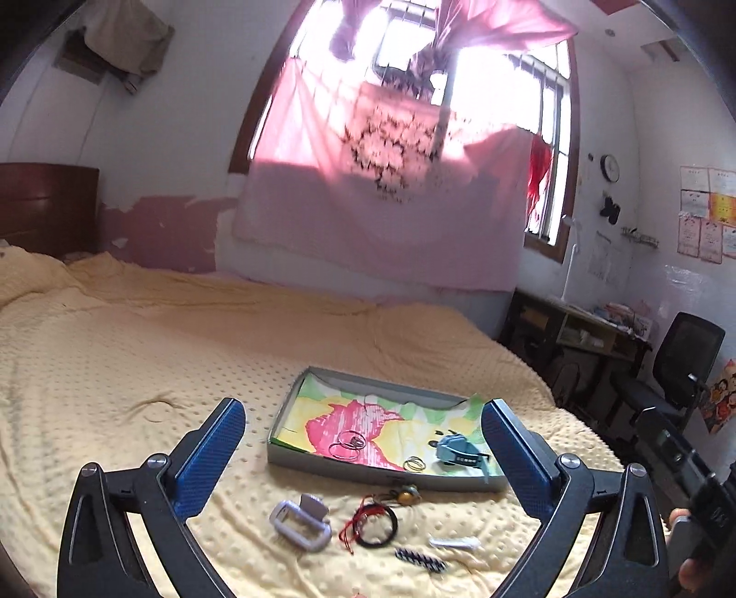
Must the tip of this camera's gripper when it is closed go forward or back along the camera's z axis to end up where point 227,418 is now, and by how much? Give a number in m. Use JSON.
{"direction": "back", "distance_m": 0.038}

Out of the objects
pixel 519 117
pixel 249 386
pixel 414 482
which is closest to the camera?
pixel 414 482

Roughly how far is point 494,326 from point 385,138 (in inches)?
41.60

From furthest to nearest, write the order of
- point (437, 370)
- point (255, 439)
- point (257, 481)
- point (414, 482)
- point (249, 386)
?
point (437, 370), point (249, 386), point (255, 439), point (414, 482), point (257, 481)

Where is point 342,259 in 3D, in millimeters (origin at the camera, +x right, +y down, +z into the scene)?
(-91, -264, 1197)

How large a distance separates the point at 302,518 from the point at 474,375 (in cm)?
60.9

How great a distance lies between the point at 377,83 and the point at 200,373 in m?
1.38

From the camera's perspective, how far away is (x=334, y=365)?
73.6 cm

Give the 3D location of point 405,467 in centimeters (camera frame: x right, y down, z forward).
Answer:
(5.9, 20.8, 36.1)

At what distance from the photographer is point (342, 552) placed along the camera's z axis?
21.4 cm

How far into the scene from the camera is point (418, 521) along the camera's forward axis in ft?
0.86

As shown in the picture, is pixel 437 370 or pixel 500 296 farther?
pixel 500 296

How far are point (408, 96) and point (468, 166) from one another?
1.462 feet

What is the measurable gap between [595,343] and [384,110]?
154.2cm

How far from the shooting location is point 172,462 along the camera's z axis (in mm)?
62

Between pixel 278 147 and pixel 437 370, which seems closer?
pixel 437 370

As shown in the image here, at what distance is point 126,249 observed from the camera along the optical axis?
1.07 metres

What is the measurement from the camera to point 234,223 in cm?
111.3

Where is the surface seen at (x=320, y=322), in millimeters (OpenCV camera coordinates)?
(-157, 7, 1011)

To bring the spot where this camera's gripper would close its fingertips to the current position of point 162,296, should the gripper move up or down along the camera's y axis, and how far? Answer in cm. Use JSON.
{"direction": "up", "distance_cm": 12.8}

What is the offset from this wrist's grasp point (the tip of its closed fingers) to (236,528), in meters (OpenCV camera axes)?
(-0.131, 0.179, 0.080)

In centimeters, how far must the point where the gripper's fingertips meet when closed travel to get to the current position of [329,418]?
34.1

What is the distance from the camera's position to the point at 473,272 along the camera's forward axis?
4.046ft

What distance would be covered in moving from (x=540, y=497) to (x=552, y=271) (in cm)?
163.7

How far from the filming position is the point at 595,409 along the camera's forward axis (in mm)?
1466

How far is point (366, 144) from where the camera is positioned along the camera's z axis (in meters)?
1.07
